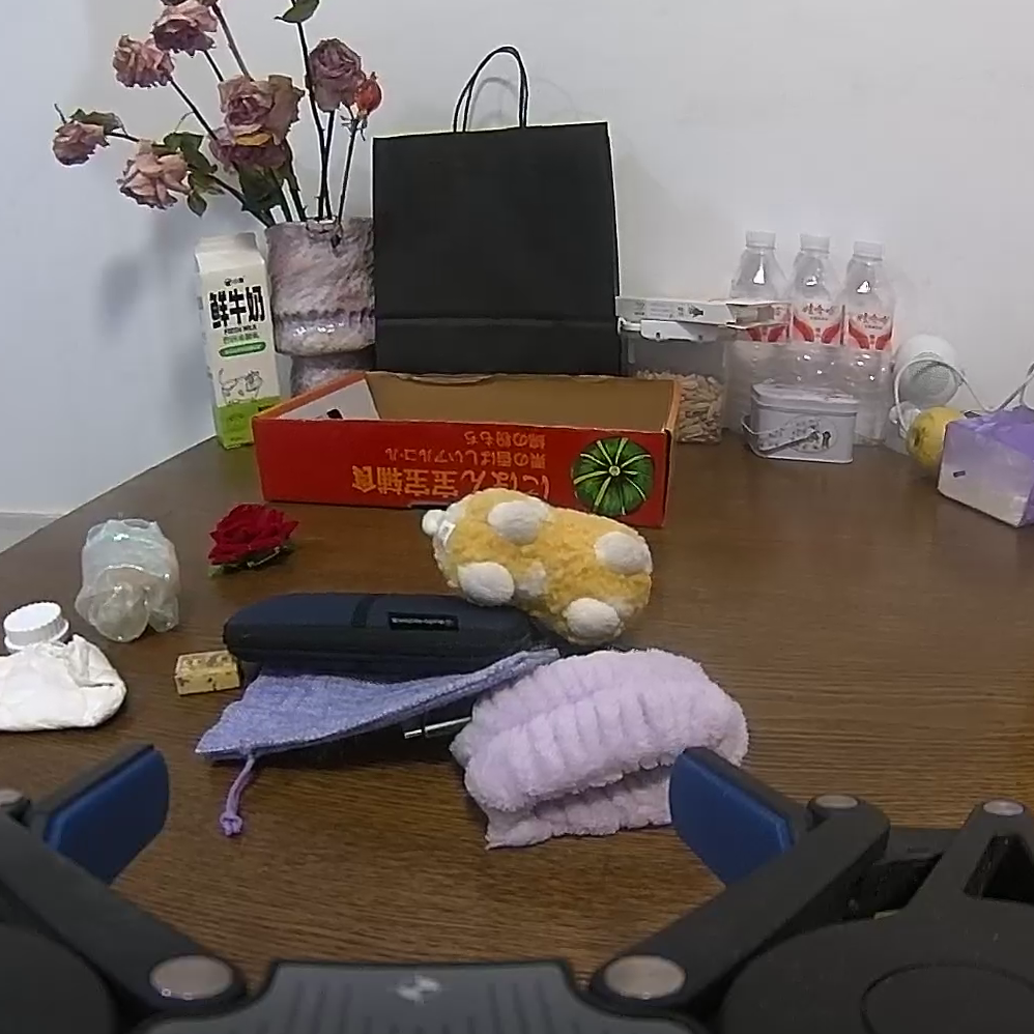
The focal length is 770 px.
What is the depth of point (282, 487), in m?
0.62
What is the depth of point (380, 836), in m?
0.27
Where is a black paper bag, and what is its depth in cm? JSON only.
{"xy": [497, 269], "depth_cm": 73.2}
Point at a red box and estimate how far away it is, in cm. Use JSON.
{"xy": [589, 442], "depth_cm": 52.4}
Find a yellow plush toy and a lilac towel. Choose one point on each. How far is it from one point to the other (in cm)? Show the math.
Yellow plush toy: pixel (577, 573), depth ~ 34.1 cm
Lilac towel: pixel (577, 746), depth ~ 24.4 cm
Offset in the image plane ~ 5.9 cm
Depth offset = 34.1 - 24.4 = 9.7 cm
Straight-line distance = sqrt(offset in the image plane**2 + depth offset**2) = sqrt(5.9**2 + 9.7**2) = 11.4 cm
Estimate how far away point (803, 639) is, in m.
0.38
